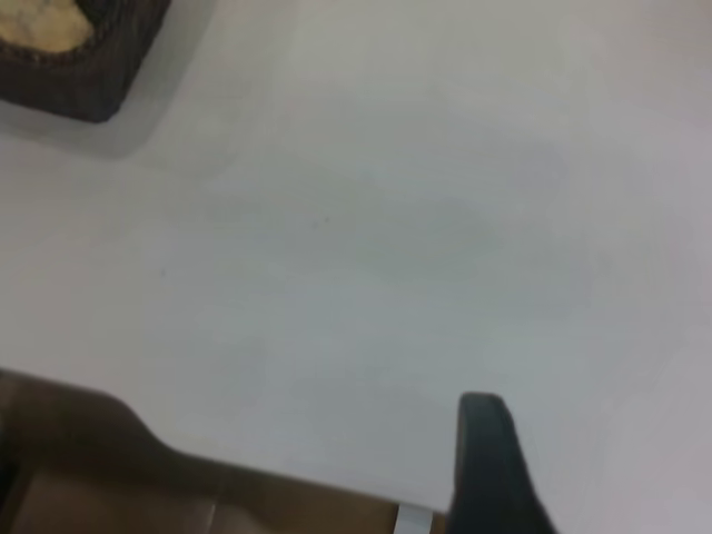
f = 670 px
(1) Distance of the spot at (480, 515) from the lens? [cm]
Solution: 8.5cm.
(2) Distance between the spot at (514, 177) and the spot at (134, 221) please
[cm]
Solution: 28.2cm.
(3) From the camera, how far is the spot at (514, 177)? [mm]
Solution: 517mm.
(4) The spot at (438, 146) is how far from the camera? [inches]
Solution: 20.5in.
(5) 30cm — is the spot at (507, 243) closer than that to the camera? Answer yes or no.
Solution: No.
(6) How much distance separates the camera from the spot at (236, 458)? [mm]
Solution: 424mm.
